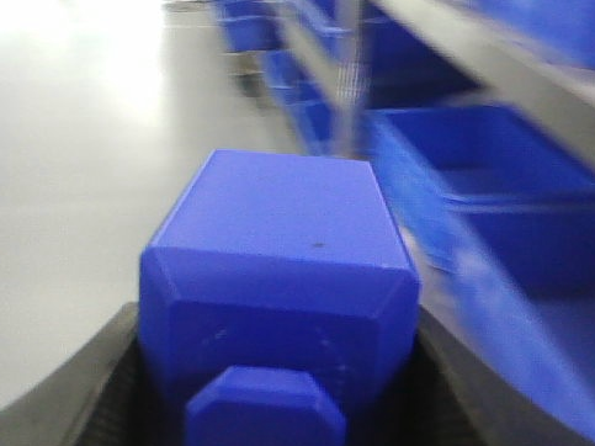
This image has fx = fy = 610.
> Depth reading at the spot at pixel (40, 131)? Tell me briefly.
256.3 centimeters or so.
> From this vantage point, how far off is the spot at pixel (126, 104)? Tell me briefly.
287.2 centimeters, roughly.
> What's the as-the-crow-flies distance from the spot at pixel (126, 104) to the spot at pixel (324, 282)? Tell me briefly.
That's roughly 295.2 centimeters.
> between the spot at pixel (282, 231) and the spot at pixel (469, 403) which is further from camera
Tell me briefly.
The spot at pixel (282, 231), it's more distant.
> Camera-to-spot at pixel (324, 282) range? Tell me briefly.
Its depth is about 9.7 centimeters.
> Q: distance between the spot at pixel (362, 222) and the spot at pixel (243, 346)? Tell me briefly.
The distance is about 3.5 centimeters.
> Estimate depth: the spot at pixel (362, 222). Tell me briefly.
11.6 centimeters.
> Distance of the spot at pixel (243, 346) from camera < 19 centimeters?
yes
